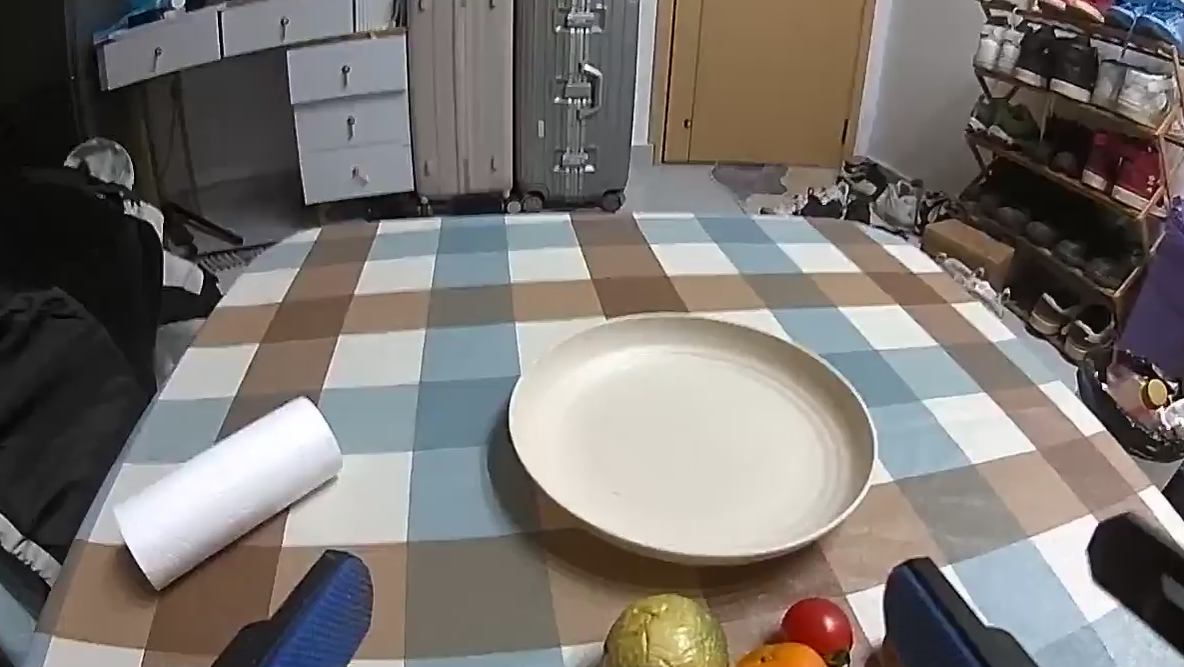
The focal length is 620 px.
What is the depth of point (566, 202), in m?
2.176
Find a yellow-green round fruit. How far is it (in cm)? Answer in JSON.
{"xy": [667, 660], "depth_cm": 22.1}
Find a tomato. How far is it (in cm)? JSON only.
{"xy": [817, 624], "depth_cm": 25.0}
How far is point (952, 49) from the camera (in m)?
2.474
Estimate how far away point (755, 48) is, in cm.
288.4
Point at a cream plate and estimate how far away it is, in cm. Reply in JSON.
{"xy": [694, 439], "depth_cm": 39.8}
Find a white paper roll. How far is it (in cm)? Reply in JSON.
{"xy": [273, 461], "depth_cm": 29.9}
